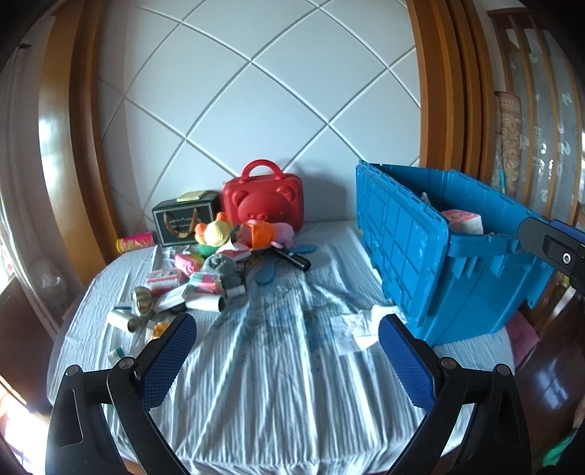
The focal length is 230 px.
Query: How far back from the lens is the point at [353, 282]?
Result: 24.3 in.
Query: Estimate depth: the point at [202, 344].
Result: 17.7 in.
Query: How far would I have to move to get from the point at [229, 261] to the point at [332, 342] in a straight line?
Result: 12.9 in.
